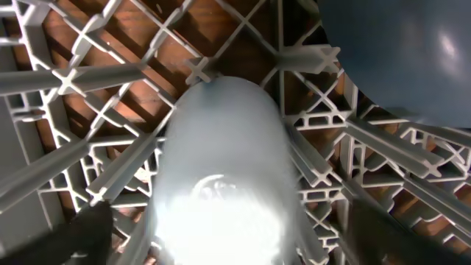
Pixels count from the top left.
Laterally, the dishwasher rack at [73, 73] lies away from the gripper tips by 63 millimetres to the left.
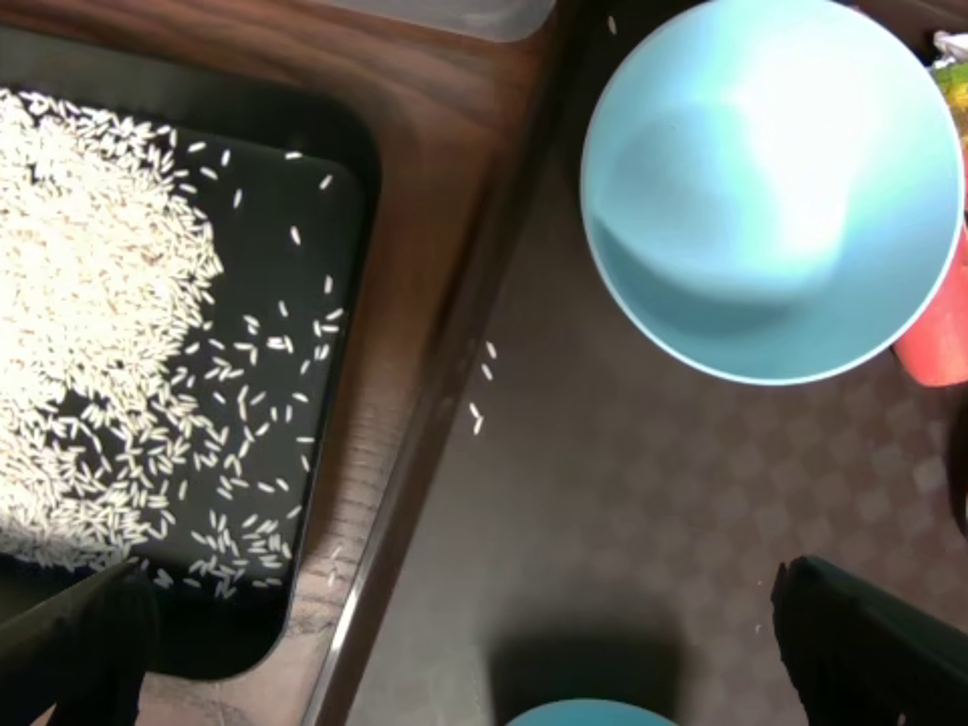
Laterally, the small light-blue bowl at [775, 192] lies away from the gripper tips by 113 millimetres to the right.
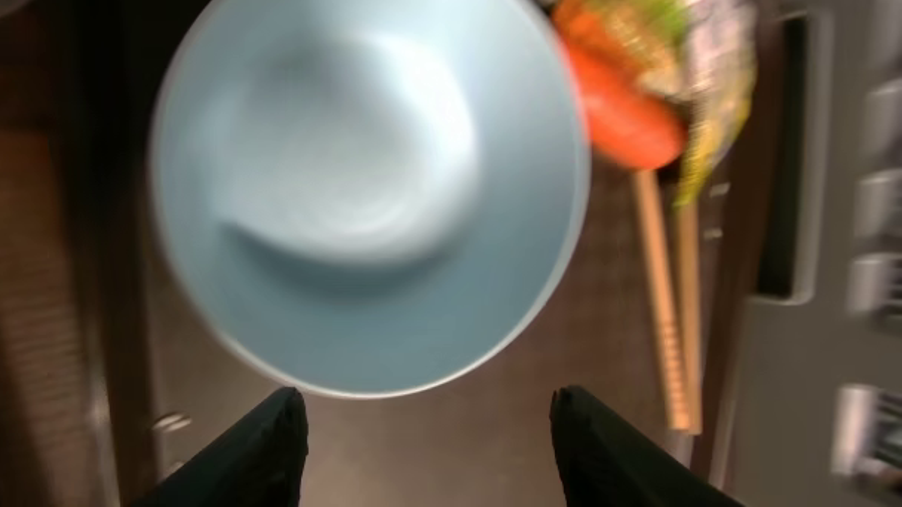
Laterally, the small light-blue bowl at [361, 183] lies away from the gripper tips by 23 millimetres to the left.
